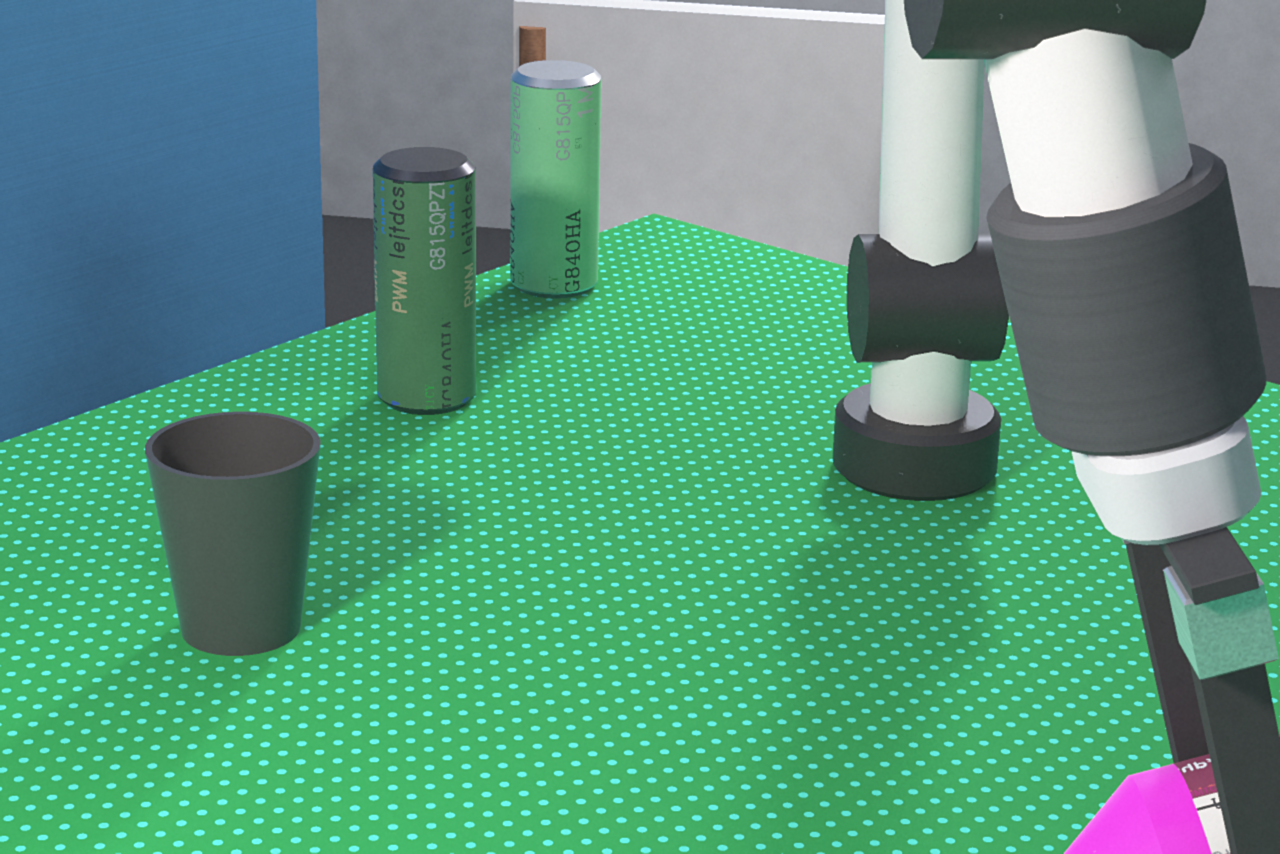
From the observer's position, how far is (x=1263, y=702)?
2.331ft

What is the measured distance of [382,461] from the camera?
4.207 feet

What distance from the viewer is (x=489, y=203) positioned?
14.973 ft

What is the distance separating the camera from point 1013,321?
27.89 inches

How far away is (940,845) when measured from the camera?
0.96 metres

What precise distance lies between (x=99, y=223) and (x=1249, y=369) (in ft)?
3.86

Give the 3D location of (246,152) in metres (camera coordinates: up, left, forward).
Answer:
(0.198, 0.284, 1.825)

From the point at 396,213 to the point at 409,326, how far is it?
6.1 cm

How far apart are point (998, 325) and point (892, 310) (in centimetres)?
5.3

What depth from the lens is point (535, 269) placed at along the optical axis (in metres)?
1.50

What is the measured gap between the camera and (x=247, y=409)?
1.34 meters

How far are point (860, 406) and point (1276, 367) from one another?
288.7cm

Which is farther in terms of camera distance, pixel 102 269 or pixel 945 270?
pixel 102 269

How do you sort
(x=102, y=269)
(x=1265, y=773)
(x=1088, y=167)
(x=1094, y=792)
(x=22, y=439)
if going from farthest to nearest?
(x=102, y=269), (x=22, y=439), (x=1094, y=792), (x=1265, y=773), (x=1088, y=167)

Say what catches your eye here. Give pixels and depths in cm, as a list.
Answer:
- cup [236,525]: 105.4 cm

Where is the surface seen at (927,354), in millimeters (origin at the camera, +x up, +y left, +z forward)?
(35, -141, 1237)

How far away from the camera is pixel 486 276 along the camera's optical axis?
1.55m

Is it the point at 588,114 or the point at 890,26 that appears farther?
the point at 588,114
